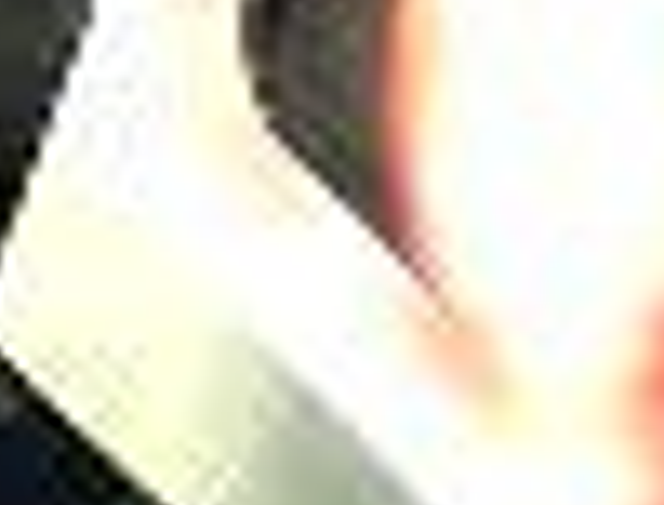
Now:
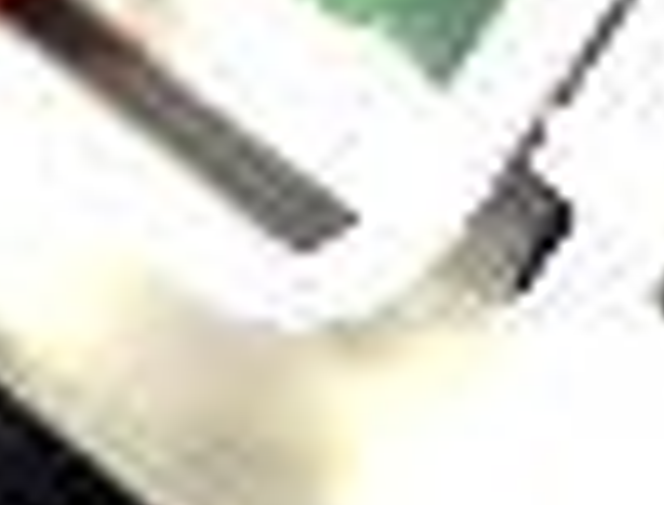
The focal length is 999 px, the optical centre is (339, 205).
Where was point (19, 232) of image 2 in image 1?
[302, 405]
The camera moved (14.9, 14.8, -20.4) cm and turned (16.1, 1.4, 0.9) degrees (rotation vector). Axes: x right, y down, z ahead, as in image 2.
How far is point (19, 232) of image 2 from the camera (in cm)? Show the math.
In image 1: (302, 405)
Lens distortion: too large to triangulate
Estimated depth ≈ 51.5 cm
